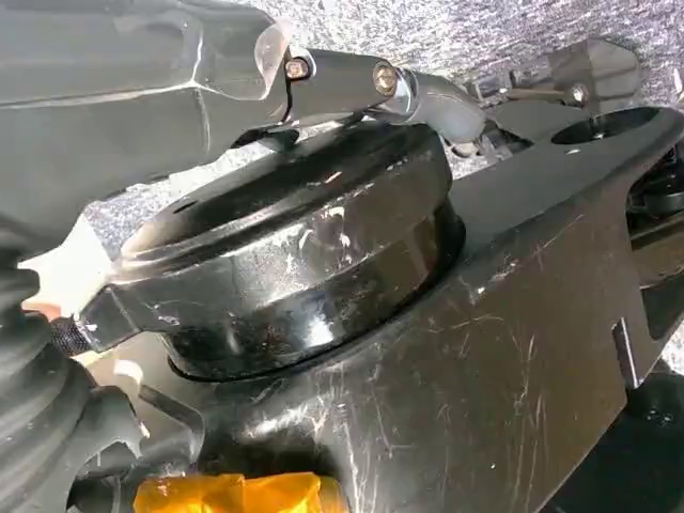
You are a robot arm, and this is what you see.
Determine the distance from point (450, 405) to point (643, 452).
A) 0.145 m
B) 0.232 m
A) 0.145 m
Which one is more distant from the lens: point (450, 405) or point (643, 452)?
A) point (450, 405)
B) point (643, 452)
B) point (643, 452)
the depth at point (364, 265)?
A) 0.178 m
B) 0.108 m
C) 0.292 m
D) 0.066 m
B) 0.108 m
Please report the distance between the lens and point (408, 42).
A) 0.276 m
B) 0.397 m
B) 0.397 m
